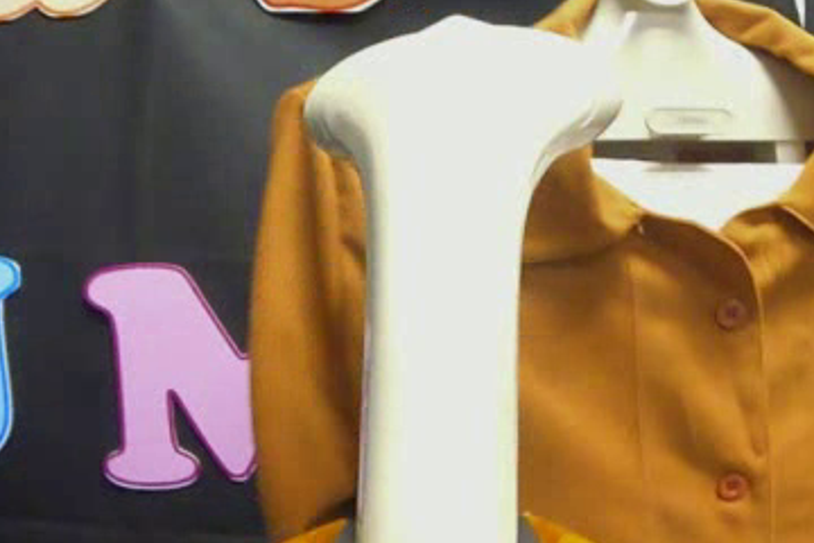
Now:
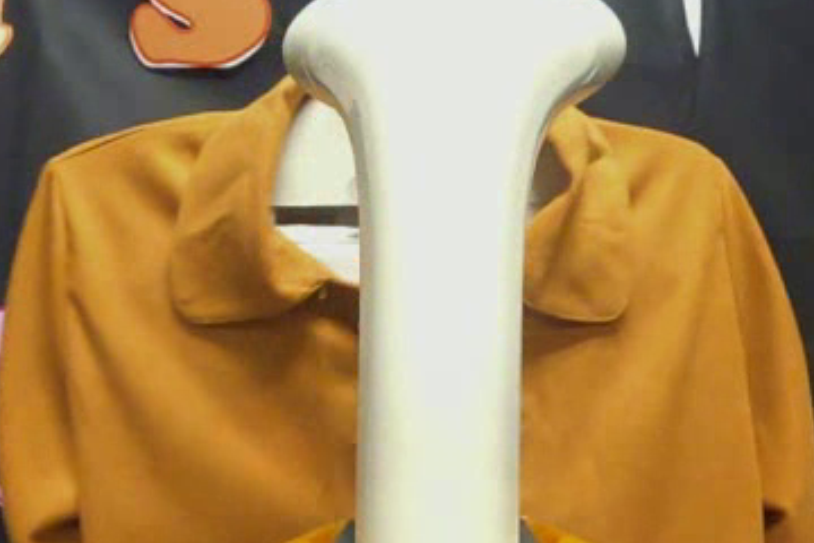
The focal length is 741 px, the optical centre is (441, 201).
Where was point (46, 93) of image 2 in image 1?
[160, 40]
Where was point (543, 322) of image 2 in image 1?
out of view
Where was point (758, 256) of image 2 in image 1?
out of view
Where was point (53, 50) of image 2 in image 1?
out of view
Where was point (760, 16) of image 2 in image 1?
out of view
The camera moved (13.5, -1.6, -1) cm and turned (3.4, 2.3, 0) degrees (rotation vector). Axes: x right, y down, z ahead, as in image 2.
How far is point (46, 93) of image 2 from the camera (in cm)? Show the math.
In image 1: (160, 40)
Lens distortion: too large to triangulate
Estimated depth ≈ 85.4 cm
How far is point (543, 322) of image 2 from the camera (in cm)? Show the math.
In image 1: out of view, so can't triangulate
Estimated depth ≈ 36.6 cm
